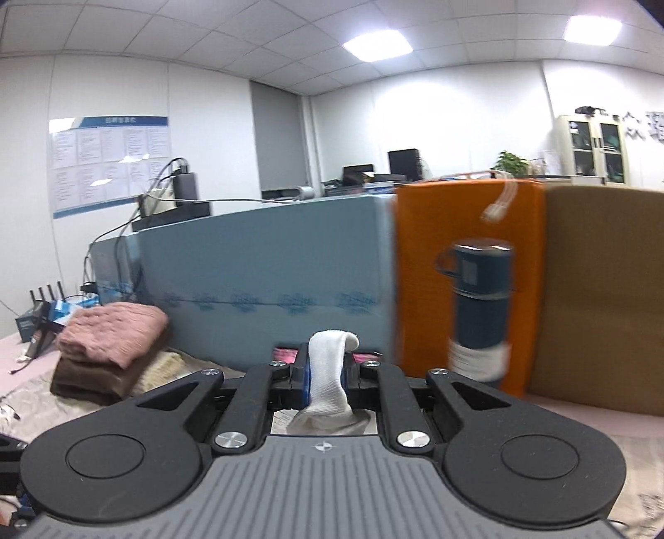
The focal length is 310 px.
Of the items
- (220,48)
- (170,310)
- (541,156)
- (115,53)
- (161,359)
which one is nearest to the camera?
(161,359)

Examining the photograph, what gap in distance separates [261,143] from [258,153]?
169 mm

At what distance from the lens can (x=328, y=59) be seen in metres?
2.823

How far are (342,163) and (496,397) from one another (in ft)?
14.241

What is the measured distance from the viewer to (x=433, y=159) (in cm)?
343.7

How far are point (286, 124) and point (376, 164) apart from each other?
1.346m

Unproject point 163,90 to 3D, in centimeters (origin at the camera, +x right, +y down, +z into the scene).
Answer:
(-152.9, -178.9, 229.9)

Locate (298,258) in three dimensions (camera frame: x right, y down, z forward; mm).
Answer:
(-32, -23, 420)

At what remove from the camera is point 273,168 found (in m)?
3.663

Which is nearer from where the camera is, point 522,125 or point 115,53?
point 115,53

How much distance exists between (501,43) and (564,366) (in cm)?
362.4

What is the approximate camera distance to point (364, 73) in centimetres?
327.4

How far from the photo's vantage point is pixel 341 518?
0.039 metres

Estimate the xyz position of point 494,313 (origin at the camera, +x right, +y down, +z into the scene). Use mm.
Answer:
(172, 37, 273)

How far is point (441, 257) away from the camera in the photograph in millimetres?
376

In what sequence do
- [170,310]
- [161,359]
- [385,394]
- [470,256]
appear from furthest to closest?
[170,310] > [161,359] > [470,256] > [385,394]

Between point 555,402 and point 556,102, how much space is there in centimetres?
376.4

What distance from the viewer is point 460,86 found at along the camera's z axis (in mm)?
2934

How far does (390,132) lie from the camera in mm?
3614

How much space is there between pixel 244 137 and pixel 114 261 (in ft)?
9.956

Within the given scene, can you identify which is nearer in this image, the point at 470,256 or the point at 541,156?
the point at 470,256

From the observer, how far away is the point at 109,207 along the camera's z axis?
2.068 meters
